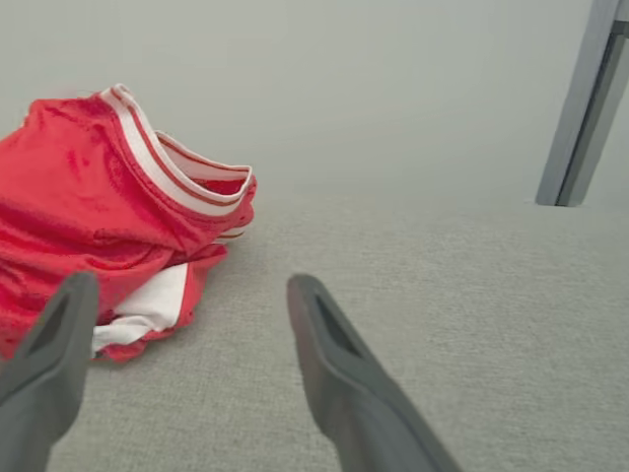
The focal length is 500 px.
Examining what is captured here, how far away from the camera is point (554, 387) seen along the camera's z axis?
0.274 meters

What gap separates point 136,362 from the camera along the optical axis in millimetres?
264

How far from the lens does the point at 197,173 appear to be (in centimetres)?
33.9

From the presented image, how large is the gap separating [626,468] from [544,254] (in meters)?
0.182

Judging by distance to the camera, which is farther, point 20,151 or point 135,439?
point 20,151

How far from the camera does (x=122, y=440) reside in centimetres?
22.2

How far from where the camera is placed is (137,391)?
248 mm

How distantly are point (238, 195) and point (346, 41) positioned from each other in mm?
486

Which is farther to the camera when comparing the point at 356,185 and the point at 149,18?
the point at 356,185

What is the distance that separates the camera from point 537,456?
0.237 meters

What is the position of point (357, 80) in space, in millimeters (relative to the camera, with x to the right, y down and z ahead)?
(57, -217, 733)

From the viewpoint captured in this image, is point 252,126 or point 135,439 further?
point 252,126

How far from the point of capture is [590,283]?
0.361m

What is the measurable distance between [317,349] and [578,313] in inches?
11.50

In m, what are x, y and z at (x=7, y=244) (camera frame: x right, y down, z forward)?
(-0.162, 0.004, 0.239)

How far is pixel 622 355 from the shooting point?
299 mm

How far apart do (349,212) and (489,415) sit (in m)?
0.236
